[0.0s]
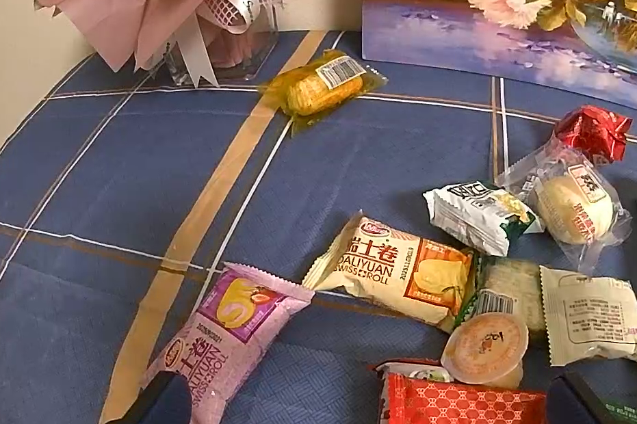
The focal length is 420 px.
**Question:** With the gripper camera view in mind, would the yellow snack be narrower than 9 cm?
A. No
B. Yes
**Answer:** B.

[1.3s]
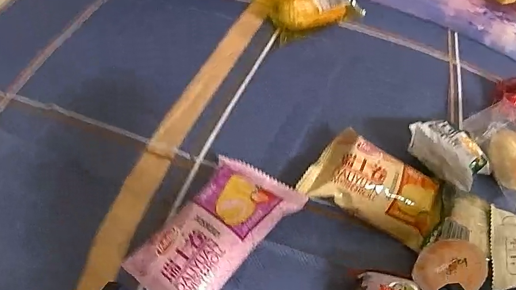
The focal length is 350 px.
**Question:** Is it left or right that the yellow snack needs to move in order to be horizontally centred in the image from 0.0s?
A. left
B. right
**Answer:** A.

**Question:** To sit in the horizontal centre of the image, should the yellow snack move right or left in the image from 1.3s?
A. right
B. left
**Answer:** B.

